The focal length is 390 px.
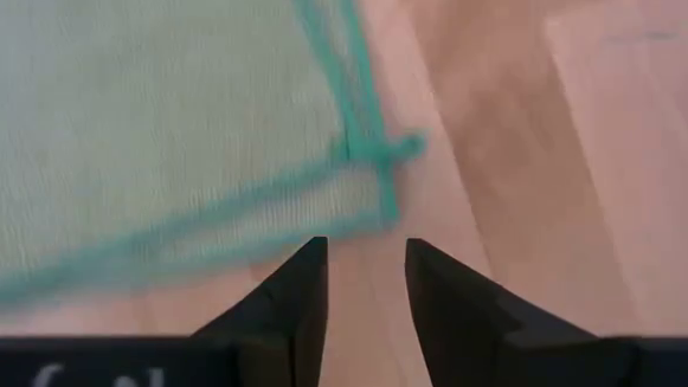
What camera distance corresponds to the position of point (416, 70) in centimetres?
15.5

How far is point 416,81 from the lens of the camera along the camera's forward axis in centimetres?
15.5

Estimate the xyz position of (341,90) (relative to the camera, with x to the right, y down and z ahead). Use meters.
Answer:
(-0.001, -0.042, 0.157)

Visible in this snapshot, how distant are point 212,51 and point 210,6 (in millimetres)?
19

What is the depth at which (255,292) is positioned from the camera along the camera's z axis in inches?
2.90

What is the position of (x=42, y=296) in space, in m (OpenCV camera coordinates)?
(-0.132, 0.045, 0.166)

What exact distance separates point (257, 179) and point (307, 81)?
45 millimetres

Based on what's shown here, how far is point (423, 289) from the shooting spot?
92 mm

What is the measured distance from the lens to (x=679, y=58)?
0.485ft

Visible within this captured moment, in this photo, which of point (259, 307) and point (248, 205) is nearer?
point (259, 307)

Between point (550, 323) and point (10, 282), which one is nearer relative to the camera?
point (550, 323)

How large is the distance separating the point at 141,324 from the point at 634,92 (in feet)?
0.722

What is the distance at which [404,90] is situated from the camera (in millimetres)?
155

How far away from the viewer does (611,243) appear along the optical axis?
0.151m

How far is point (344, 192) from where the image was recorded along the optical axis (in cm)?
15.7

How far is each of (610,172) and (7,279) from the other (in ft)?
0.840

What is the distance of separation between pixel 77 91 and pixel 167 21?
0.050 metres

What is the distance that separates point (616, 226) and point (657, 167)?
0.027 metres

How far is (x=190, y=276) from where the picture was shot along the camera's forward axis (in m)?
0.162

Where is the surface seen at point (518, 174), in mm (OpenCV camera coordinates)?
(68, -7, 153)

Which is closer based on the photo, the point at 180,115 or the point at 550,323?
the point at 550,323
